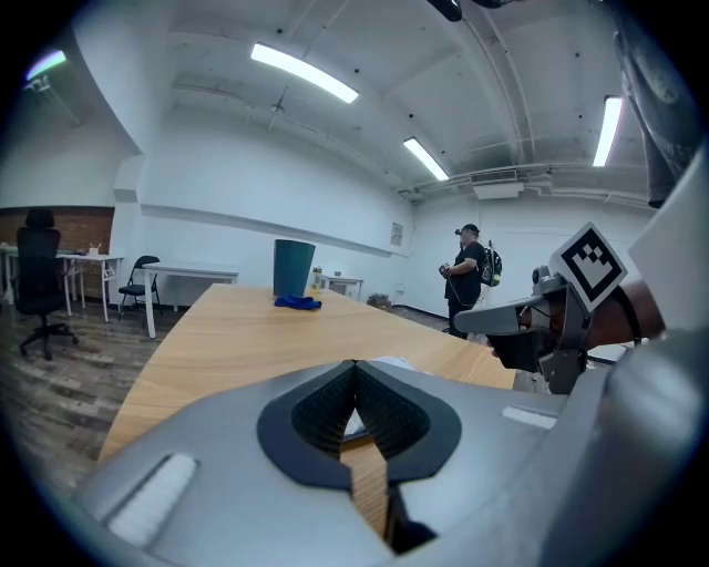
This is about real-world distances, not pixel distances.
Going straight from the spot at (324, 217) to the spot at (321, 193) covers 45 centimetres.
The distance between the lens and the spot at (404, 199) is 419 centimetres.
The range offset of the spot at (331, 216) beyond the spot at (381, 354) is 264 centimetres.
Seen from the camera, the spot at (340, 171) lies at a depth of 293 centimetres.
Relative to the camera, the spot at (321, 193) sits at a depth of 280 centimetres.
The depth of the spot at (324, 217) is 292 centimetres.
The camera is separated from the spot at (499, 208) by 282 centimetres.
